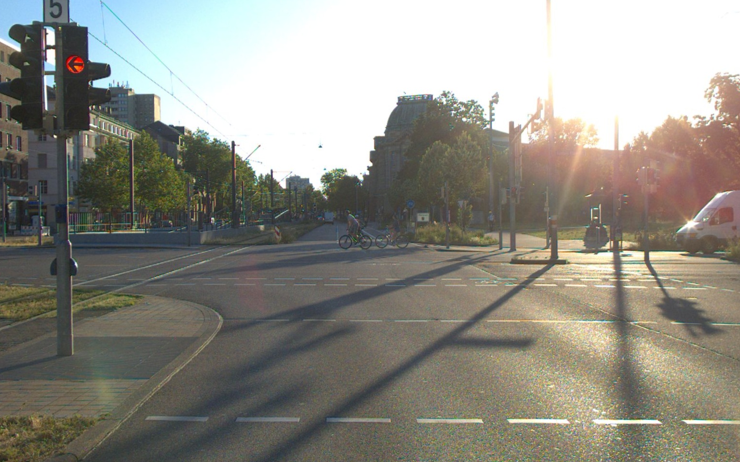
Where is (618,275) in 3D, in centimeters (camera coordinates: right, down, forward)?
(661, 114, 2081)

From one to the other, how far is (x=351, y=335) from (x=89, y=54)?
15.2 ft

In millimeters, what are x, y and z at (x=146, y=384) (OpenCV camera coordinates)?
(-2048, 1340, 7147)

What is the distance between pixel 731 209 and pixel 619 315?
25901mm

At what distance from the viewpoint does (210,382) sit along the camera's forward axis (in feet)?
24.0

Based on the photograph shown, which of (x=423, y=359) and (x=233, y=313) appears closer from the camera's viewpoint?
(x=423, y=359)

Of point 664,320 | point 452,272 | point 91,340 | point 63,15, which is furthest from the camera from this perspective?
point 452,272

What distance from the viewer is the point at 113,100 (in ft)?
28.6

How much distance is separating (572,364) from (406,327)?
3.15 m

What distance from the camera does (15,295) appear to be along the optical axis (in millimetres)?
15910

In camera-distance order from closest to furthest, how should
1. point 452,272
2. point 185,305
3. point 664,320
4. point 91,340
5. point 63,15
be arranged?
point 63,15 → point 91,340 → point 664,320 → point 185,305 → point 452,272

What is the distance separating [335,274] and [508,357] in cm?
1246

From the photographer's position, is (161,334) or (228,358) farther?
(161,334)

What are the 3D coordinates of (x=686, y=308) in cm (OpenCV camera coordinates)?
(563, 131, 1393)

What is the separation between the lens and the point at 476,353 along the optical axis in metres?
8.93

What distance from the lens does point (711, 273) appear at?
2171 cm

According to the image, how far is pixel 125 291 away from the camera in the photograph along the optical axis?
16897mm

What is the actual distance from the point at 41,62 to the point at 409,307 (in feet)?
24.3

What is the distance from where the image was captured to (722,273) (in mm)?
21684

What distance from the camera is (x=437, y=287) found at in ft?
57.2

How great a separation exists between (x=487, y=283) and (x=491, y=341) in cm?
866

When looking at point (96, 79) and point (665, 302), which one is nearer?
point (96, 79)

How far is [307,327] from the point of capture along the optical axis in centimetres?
1096
